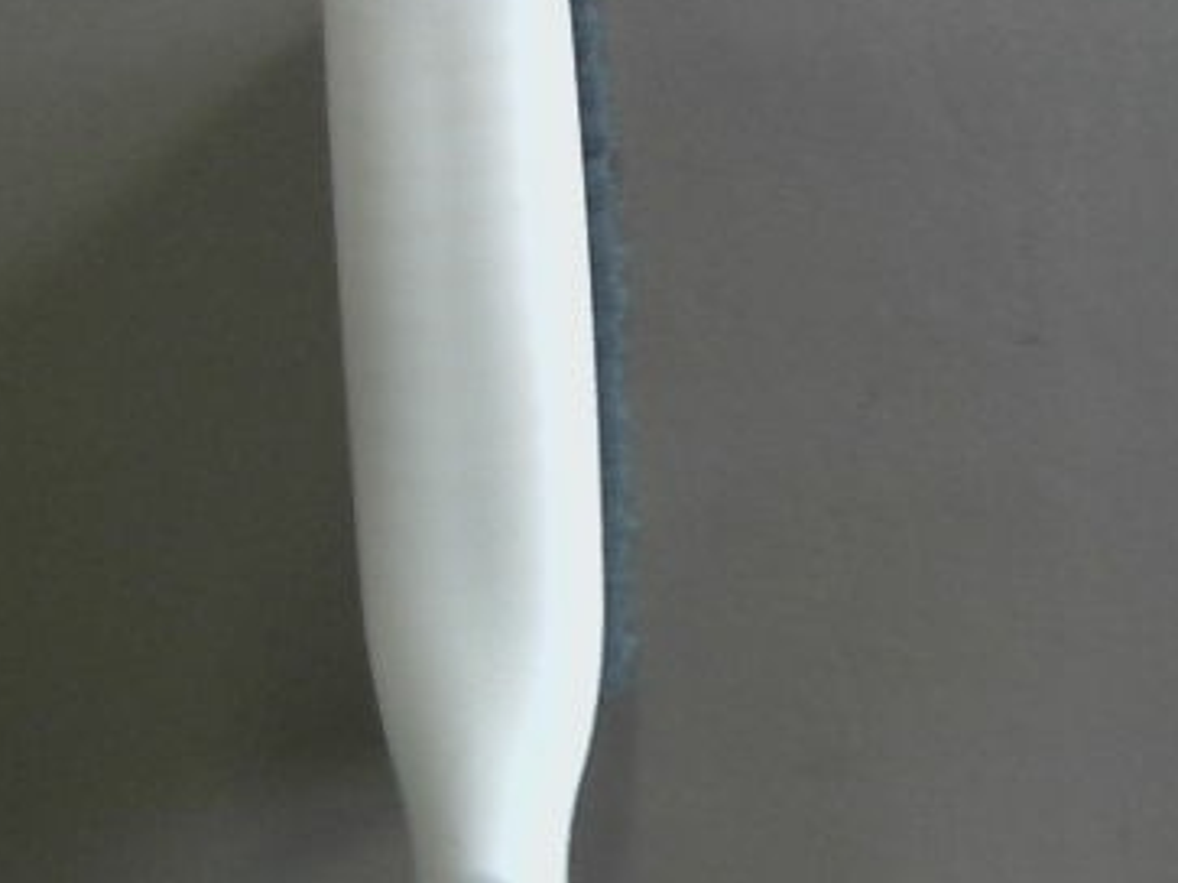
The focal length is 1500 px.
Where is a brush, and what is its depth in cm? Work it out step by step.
Location: (449, 17)
Edge pixels: (358, 517), (601, 500)
Size in pixels = √((601 − 358)² + (517 − 500)²) = 244 px
Real size ≈ 3.9 cm
Depth = focal length × real size ÷ size in pixels = 1500 × 3.9 ÷ 244 = 24.0 cm
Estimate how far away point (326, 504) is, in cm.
29.9
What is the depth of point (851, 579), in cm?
29.1
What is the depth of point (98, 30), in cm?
29.8
